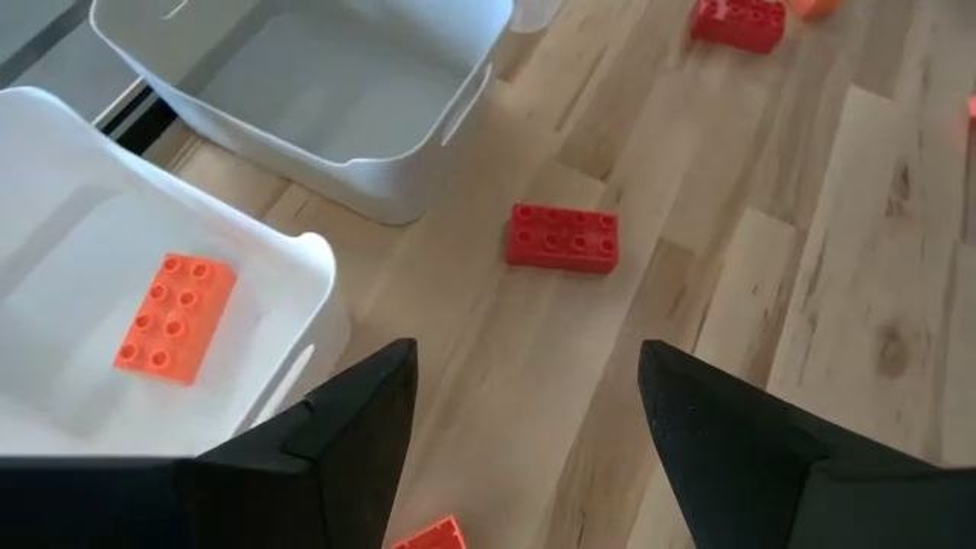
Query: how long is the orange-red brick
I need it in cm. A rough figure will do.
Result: 6
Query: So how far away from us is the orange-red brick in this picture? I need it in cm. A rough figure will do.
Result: 25
